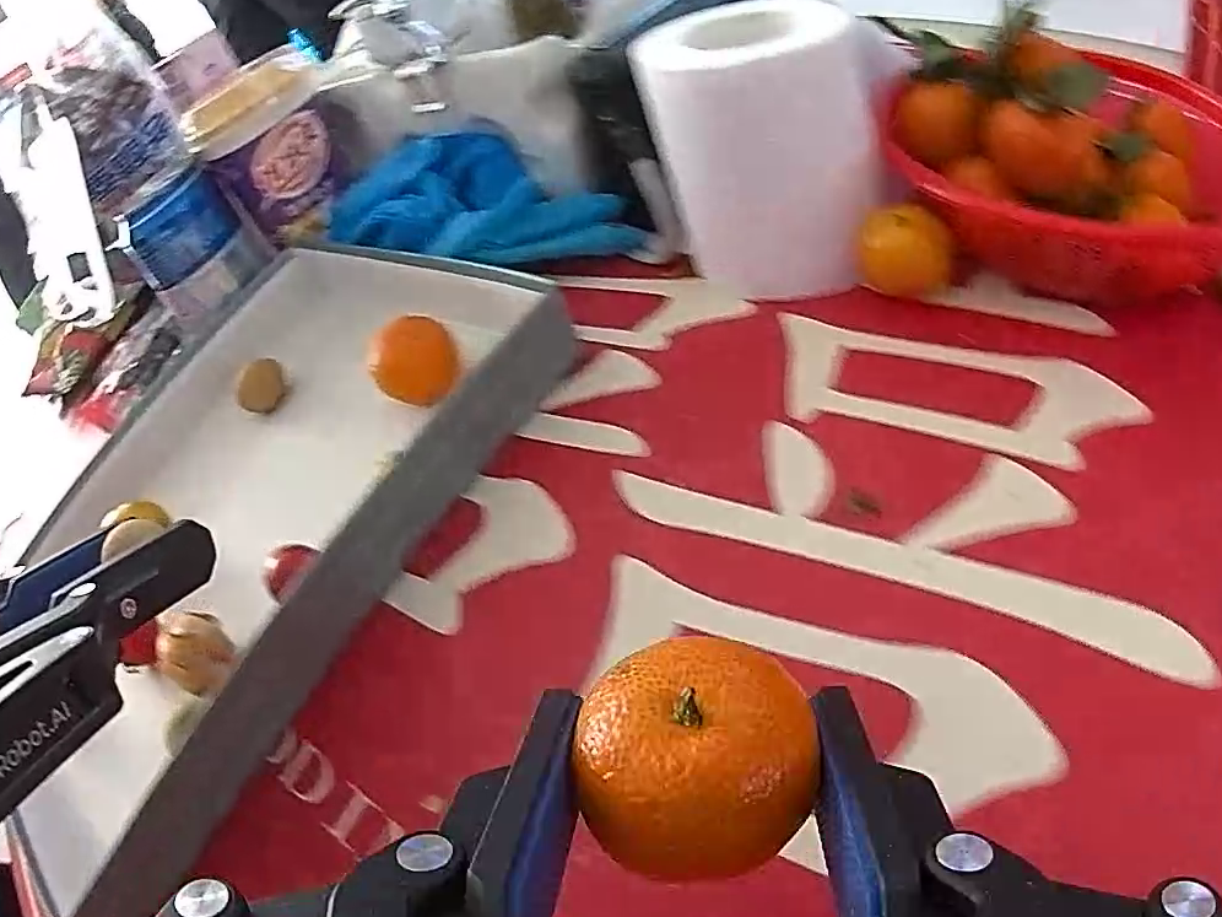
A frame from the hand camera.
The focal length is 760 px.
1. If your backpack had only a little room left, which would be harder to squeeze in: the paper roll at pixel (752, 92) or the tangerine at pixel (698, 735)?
The paper roll
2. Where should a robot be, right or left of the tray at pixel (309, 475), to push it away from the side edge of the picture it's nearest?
Left
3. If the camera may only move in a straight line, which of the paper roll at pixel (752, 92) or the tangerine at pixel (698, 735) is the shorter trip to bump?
The tangerine
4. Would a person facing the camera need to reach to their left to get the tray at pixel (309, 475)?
No
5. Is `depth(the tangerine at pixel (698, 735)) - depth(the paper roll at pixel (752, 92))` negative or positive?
Negative
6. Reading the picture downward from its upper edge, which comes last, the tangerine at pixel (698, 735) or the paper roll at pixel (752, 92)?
The tangerine
